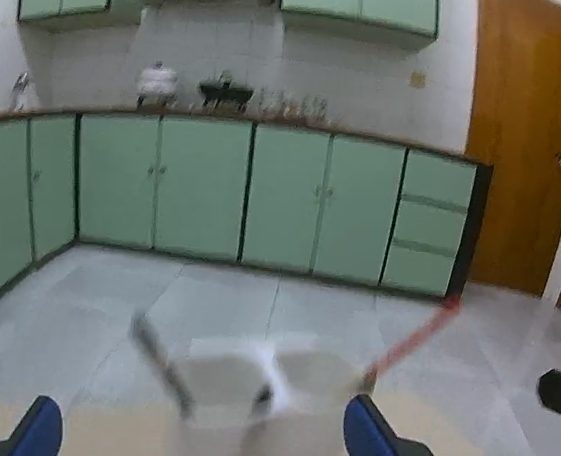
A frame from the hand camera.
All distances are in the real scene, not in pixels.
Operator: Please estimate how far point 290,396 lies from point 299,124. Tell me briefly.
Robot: Somewhere around 1.78 m.
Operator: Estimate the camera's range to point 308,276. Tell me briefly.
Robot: 2.14 m, roughly.
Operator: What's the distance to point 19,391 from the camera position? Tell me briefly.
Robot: Somewhere near 0.98 m.
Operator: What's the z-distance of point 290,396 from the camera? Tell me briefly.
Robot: Around 0.27 m.
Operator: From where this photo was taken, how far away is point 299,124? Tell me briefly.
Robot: The depth is 1.94 m.
